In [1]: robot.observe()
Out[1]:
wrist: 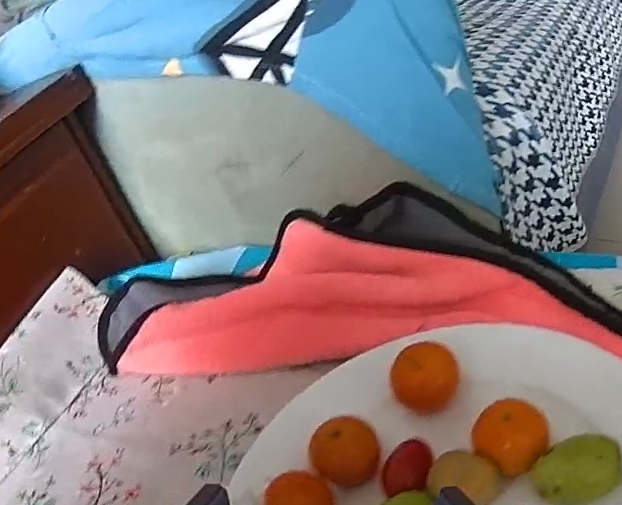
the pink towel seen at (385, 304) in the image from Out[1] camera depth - 13 inches.
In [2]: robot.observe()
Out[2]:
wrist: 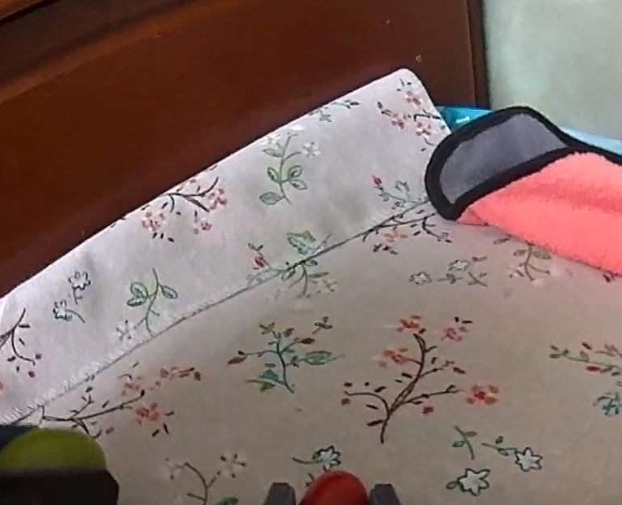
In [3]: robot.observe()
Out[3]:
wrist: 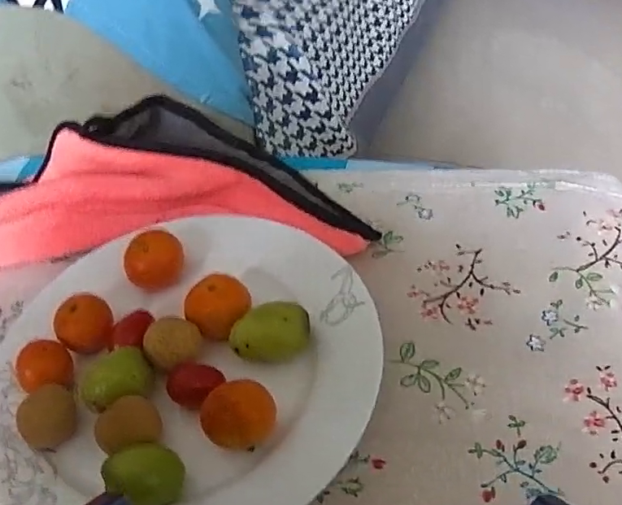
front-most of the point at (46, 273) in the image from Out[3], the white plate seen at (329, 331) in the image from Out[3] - The white plate seen at (329, 331) in the image from Out[3].
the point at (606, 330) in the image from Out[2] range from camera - 8 inches.
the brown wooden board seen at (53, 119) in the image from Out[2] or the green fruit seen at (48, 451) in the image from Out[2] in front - The green fruit.
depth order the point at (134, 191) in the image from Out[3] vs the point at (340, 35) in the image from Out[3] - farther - The point at (340, 35) in the image from Out[3].
